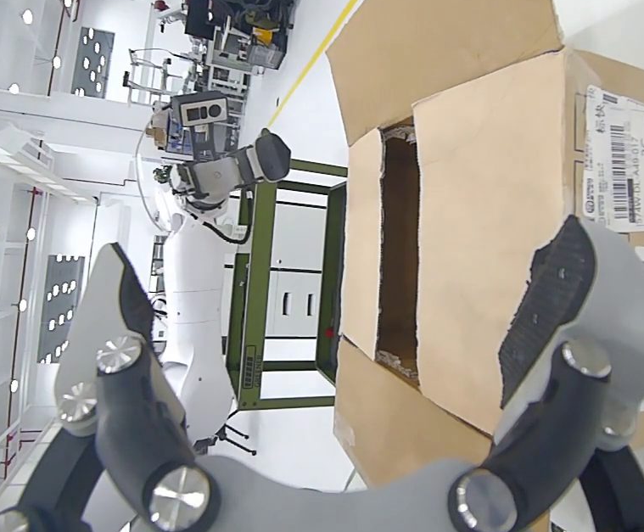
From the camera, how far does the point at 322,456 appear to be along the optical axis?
2.636 m

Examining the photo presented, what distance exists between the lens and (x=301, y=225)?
2088 mm

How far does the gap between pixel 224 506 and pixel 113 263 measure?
7.2 cm

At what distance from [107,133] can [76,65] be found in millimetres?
1613

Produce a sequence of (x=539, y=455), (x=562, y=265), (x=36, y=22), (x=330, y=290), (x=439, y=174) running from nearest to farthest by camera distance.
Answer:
1. (x=539, y=455)
2. (x=562, y=265)
3. (x=439, y=174)
4. (x=330, y=290)
5. (x=36, y=22)

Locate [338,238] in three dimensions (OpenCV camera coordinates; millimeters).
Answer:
(43, -92, 1358)

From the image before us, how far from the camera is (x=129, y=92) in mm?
5876

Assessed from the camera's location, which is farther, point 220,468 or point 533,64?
point 533,64

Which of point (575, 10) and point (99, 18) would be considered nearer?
point (575, 10)

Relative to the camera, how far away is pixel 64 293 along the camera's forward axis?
6884 mm

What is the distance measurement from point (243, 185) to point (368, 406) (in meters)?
0.304

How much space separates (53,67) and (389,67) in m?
7.576

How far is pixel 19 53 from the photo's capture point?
5.370 metres

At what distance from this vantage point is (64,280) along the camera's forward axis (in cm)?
686.2

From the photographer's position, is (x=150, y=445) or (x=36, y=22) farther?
(x=36, y=22)

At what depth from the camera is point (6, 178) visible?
6216mm

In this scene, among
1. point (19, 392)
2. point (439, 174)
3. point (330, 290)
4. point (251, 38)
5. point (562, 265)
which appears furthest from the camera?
point (19, 392)

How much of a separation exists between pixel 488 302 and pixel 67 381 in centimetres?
23.0

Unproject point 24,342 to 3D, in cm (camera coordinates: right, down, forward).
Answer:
(-482.2, 122.6, 674.7)

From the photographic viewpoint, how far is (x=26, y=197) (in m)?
6.658

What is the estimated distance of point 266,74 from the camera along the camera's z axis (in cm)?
460.4

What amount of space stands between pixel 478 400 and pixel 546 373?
0.213 m

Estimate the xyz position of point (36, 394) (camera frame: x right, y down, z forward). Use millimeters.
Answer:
(-4690, 2085, 6892)
